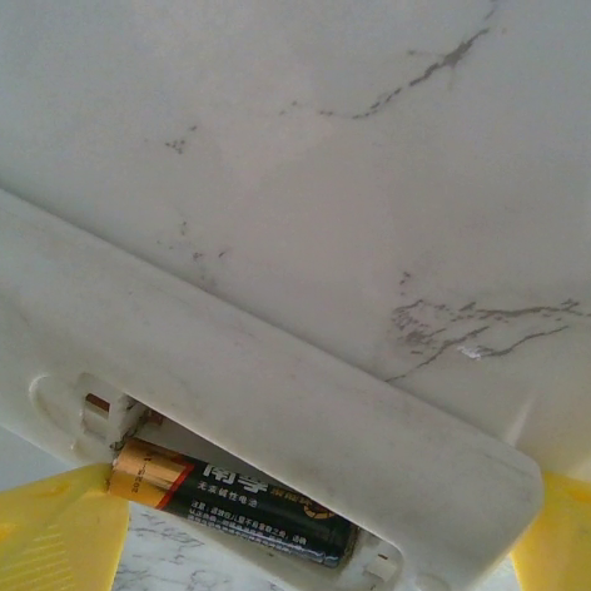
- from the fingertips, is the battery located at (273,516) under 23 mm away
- Yes.
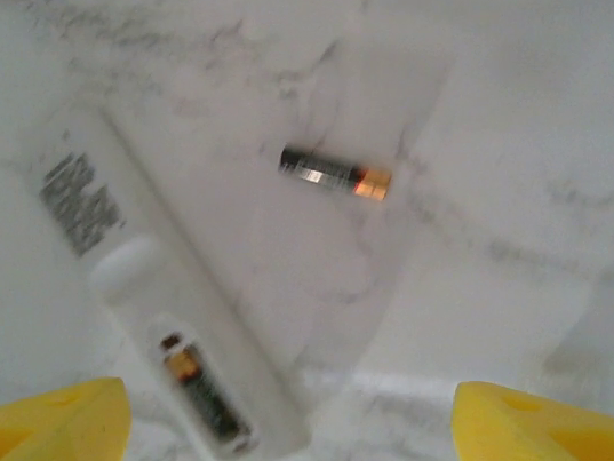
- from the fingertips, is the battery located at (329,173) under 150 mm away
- Yes.
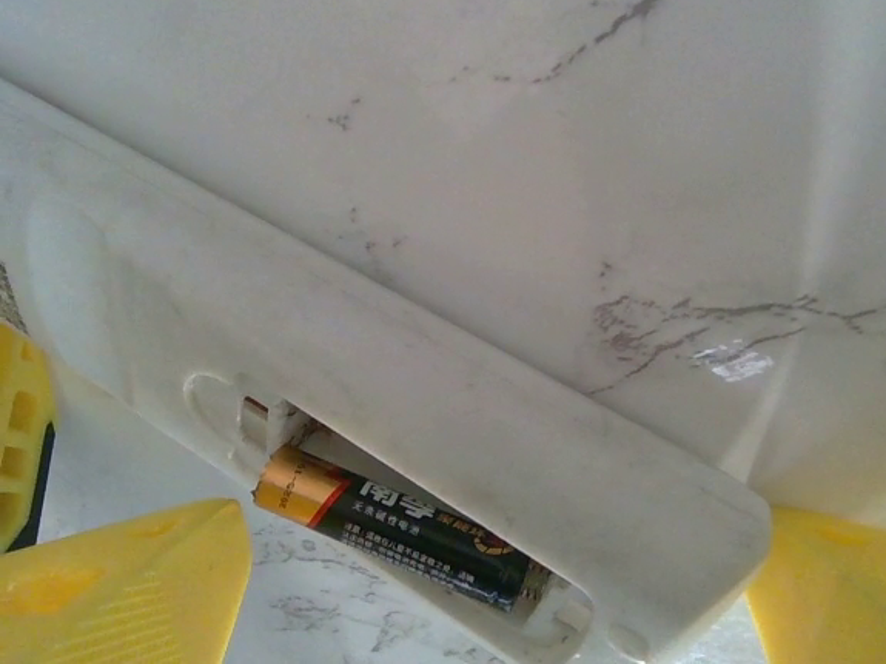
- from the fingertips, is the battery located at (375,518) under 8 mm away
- No.
